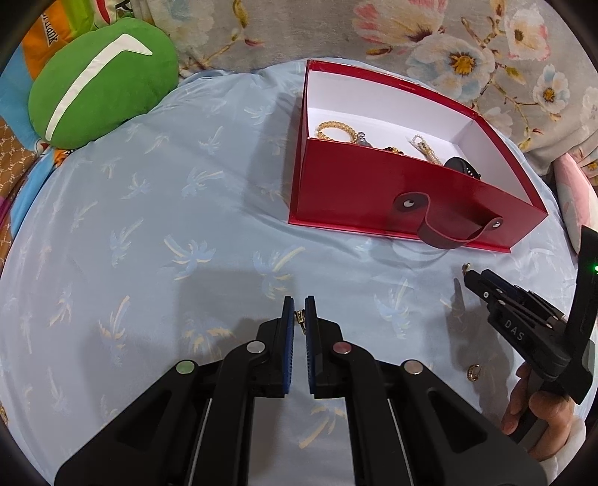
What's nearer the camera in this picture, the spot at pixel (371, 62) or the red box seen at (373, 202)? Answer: The red box seen at (373, 202).
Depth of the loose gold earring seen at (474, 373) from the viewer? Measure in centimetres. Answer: 14 cm.
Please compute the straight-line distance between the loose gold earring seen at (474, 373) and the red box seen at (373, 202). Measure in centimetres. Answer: 19 cm.
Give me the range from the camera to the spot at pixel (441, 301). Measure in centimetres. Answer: 19 cm.
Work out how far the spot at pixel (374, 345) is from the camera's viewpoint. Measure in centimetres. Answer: 16 cm.
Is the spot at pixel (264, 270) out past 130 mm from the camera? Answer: Yes.
